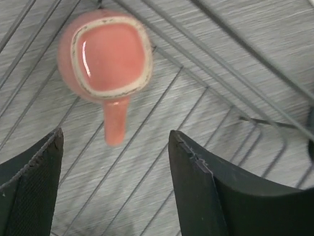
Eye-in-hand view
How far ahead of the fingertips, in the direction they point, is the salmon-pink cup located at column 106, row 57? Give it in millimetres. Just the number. 32
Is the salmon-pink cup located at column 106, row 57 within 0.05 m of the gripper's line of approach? yes
